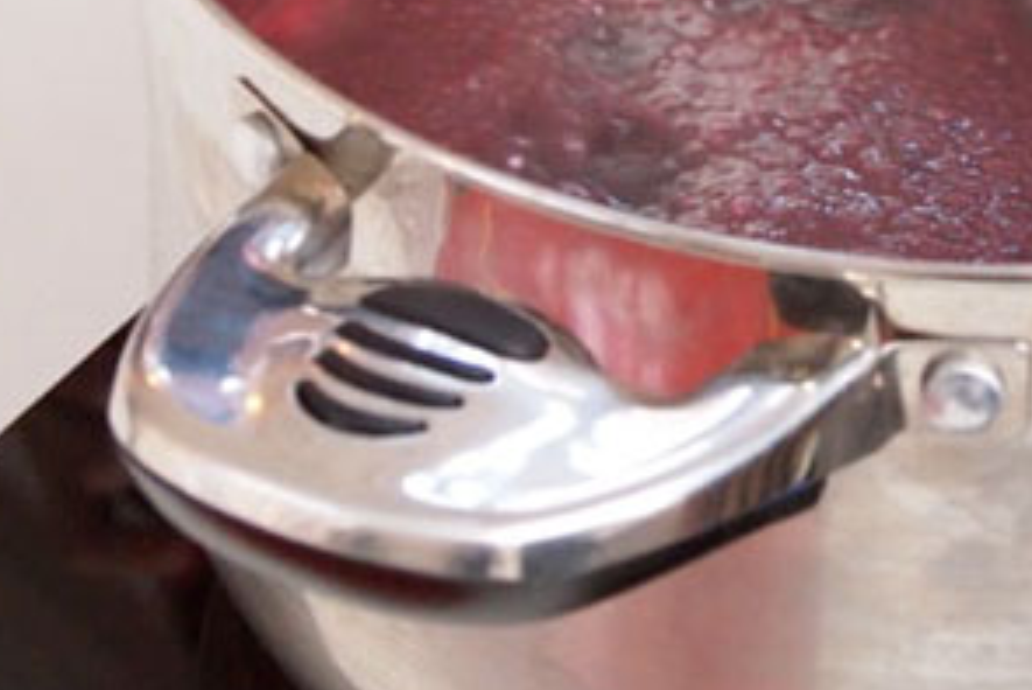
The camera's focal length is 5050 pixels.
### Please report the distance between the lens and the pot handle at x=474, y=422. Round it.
26 in.

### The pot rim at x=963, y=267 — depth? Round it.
26 in.

